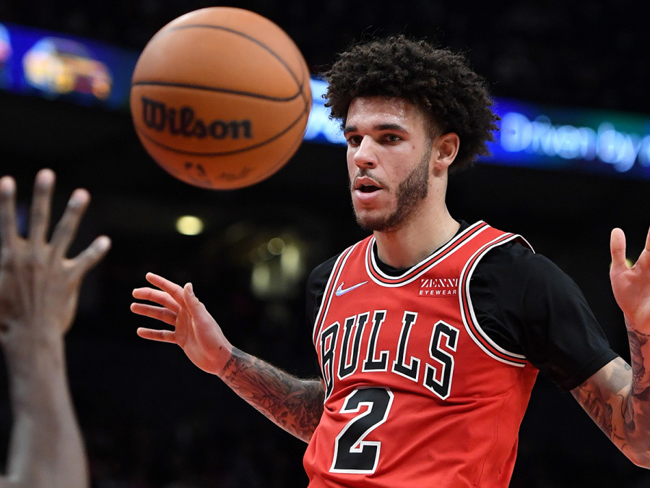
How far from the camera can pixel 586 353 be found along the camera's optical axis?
562 cm

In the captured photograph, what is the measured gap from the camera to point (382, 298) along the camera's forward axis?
6314 mm

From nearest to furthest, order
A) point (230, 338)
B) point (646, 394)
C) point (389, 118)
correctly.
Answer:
point (646, 394) → point (389, 118) → point (230, 338)

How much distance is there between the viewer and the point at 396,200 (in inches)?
250

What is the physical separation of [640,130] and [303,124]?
20.1m

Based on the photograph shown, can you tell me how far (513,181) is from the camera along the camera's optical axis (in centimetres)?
2822

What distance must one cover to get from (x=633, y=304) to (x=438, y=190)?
1.51m

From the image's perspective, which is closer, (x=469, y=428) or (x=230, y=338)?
(x=469, y=428)

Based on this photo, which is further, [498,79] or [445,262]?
[498,79]

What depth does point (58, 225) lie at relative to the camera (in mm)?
3389

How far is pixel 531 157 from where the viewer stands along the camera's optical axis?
2586 centimetres

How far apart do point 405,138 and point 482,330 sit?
91 cm

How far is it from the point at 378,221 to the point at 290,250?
1014 inches

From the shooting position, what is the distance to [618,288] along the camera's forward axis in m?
5.25

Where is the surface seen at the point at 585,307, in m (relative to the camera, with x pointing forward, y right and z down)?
(5.80, 0.83, 0.20)

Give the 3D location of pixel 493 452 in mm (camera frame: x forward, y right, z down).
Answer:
(5764, 534, 660)

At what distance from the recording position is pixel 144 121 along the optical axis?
678cm

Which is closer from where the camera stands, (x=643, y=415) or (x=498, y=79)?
(x=643, y=415)

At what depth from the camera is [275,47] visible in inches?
278

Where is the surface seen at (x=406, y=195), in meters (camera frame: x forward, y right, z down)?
(6.39, 0.29, -0.17)

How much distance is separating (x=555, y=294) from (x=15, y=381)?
9.24ft

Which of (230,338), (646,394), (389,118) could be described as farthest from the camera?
(230,338)

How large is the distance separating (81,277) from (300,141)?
3908 mm
